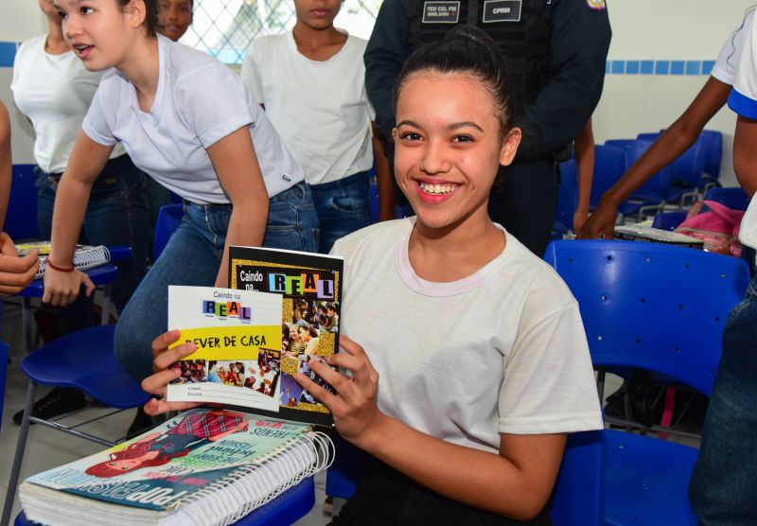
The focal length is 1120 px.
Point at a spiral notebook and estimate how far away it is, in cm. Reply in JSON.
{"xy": [79, 255], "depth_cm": 219.6}
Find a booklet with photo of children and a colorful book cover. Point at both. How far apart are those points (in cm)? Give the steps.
Booklet with photo of children: pixel (297, 316), depth: about 116.0 cm
Colorful book cover: pixel (182, 461), depth: about 112.9 cm
Offset across the image: about 18.5 cm
Depth offset = 116.0 - 112.9 = 3.1 cm
Distance = sqrt(offset across the image^2 + depth offset^2) = sqrt(18.5^2 + 3.1^2) = 18.8 cm
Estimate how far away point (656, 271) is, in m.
1.596
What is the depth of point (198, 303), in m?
1.171
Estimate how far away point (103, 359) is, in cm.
204.6
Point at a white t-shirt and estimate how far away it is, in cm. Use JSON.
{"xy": [468, 342], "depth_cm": 126.5}
